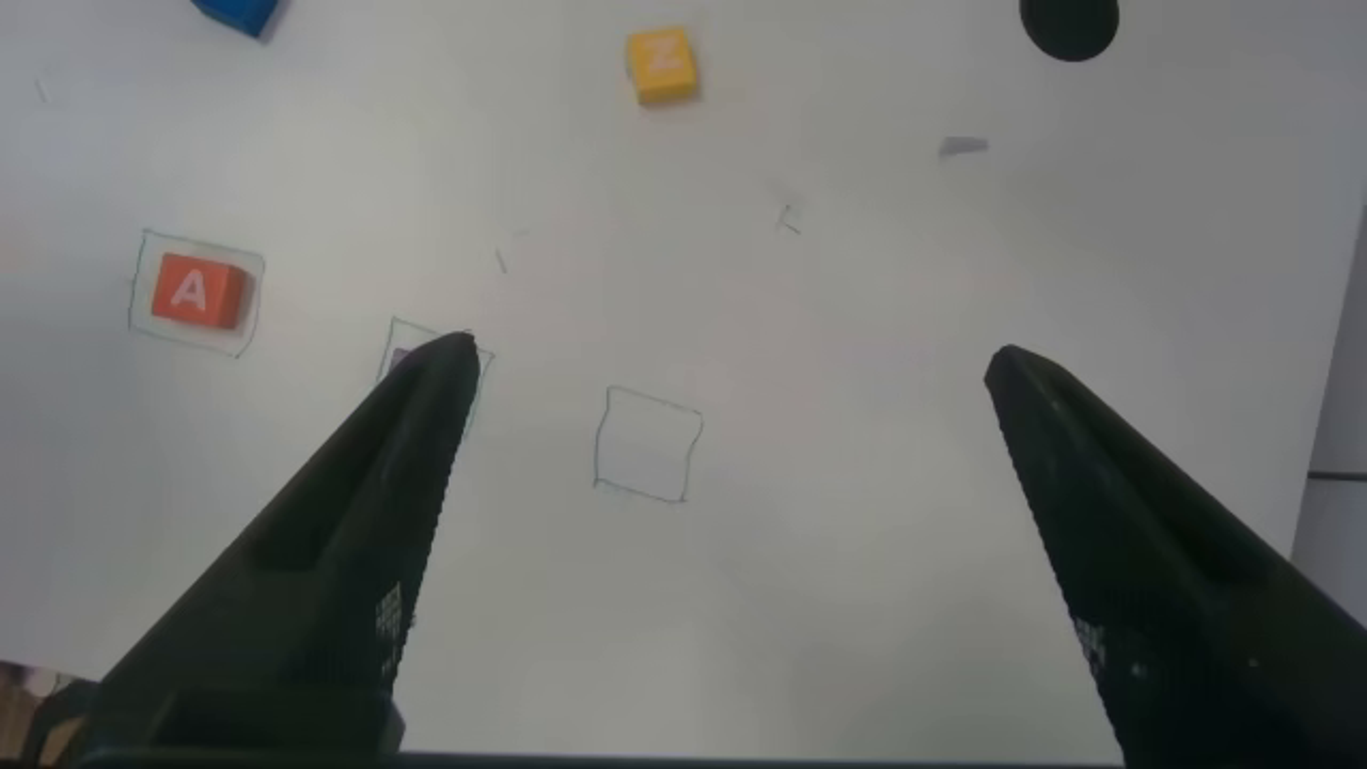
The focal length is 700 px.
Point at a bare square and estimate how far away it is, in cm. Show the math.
Location: (648, 445)
Edge pixels: (596, 432), (690, 456)
Size in pixels = √((690 − 596)² + (456 − 432)²) = 97 px
True size ≈ 4.8 cm
Depth = focal length × true size ÷ size in pixels = 700 × 4.8 ÷ 97 = 34.6 cm
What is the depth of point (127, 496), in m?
0.321
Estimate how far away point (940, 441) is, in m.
0.364
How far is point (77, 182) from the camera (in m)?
0.325
